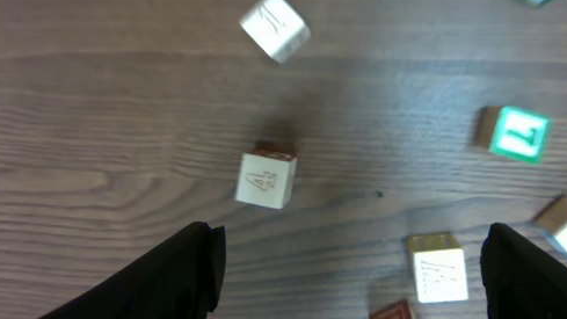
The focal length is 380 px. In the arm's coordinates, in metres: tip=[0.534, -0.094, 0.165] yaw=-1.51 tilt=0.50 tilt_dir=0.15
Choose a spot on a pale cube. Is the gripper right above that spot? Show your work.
Pale cube: at (266, 180)
Spot straight below the gripper: (350, 169)
Offset right in the image ≈ -0.051 m
Offset up in the image ≈ -0.005 m
Image right, in the arm's axes = (cos(yaw), sin(yaw)) = (cos(-1.51), sin(-1.51)) = (0.061, -0.998)
Image up, in the arm's axes = (-sin(yaw), cos(yaw)) = (0.998, 0.061)
Move = offset right × image right + offset up × image up = -0.051 × (0.061, -0.998) + (-0.005) × (0.998, 0.061) = (-0.008, 0.051) m
New position = tip + move = (0.534, -0.094) + (-0.008, 0.051) = (0.526, -0.043) m
Length of the move = √((-0.008)² + 0.051²) = 0.052 m
Lined up (within 0.02 m)? 0.052 ≥ 0.02, so no
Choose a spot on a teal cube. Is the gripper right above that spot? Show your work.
Teal cube: at (515, 135)
Spot straight below the gripper: (350, 169)
Offset right in the image ≈ 0.099 m
Offset up in the image ≈ 0.025 m
Image right, in the arm's axes = (cos(yaw), sin(yaw)) = (cos(-1.51), sin(-1.51)) = (0.061, -0.998)
Image up, in the arm's axes = (-sin(yaw), cos(yaw)) = (0.998, 0.061)
Move = offset right × image right + offset up × image up = 0.099 × (0.061, -0.998) + 0.025 × (0.998, 0.061) = (0.031, -0.097) m
New position = tip + move = (0.534, -0.094) + (0.031, -0.097) = (0.565, -0.191) m
Length of the move = √(0.031² + (-0.097)²) = 0.102 m
Lined up (within 0.02 m)? 0.102 ≥ 0.02, so no
